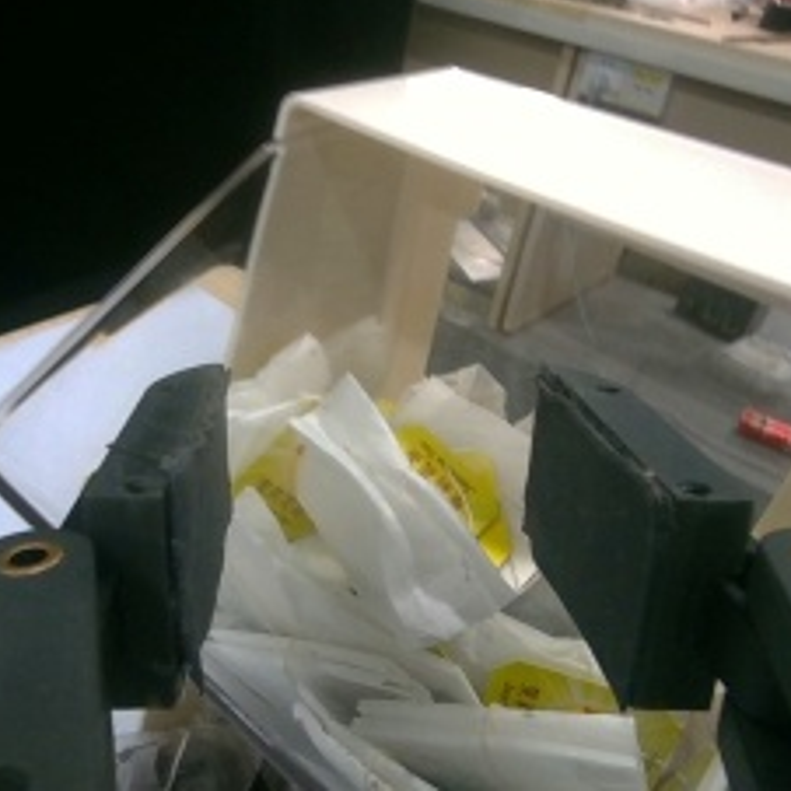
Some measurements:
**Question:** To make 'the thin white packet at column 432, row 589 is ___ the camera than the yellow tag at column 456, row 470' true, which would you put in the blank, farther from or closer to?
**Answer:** Closer to.

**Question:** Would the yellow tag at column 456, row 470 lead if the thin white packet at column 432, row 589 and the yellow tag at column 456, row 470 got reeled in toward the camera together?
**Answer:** No.

